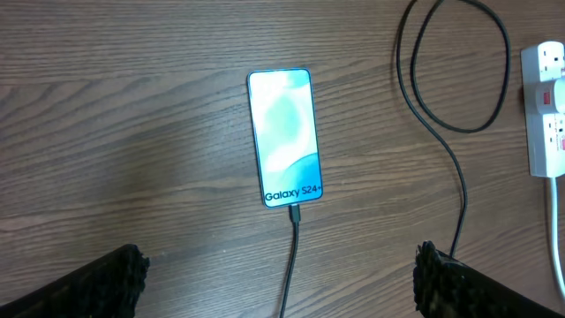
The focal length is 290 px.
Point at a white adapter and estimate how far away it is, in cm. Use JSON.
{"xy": [544, 56], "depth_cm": 42.4}
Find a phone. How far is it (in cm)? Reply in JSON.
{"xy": [281, 97], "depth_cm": 33.2}
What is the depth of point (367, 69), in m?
0.37
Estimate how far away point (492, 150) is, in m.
0.44
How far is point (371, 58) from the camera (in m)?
0.37
